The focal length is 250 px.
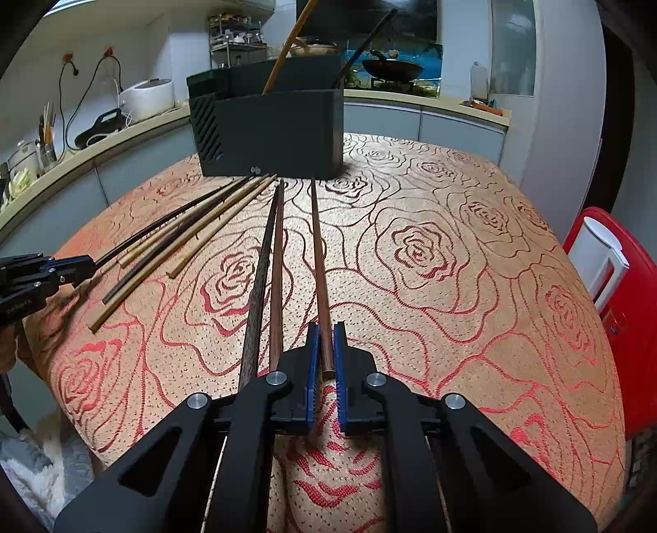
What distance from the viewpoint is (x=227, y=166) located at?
0.319 meters

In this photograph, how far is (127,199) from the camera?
12.30 inches

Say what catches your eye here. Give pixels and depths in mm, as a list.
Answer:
- reddish-brown chopstick [319,254]: 188 mm

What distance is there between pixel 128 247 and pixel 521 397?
345 millimetres

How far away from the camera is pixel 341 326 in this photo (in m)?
0.121

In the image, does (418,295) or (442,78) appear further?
(442,78)

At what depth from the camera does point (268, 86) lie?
230mm

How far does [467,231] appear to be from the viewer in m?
0.216

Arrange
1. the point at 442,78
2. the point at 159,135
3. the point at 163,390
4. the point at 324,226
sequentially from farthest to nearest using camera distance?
the point at 442,78 > the point at 159,135 > the point at 324,226 > the point at 163,390

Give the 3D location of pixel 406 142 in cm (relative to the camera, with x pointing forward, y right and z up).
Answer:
(47.0, 17.0, 26.8)

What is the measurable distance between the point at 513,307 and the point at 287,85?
0.343 m

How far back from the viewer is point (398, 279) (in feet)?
0.552

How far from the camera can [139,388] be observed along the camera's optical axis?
102 millimetres

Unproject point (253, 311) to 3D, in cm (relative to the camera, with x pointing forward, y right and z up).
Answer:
(14.4, -4.3, -2.5)

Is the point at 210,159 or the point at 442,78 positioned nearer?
the point at 210,159

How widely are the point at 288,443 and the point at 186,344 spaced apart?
82mm

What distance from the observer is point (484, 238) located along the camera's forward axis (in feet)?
0.677

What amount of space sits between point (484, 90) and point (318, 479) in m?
1.647
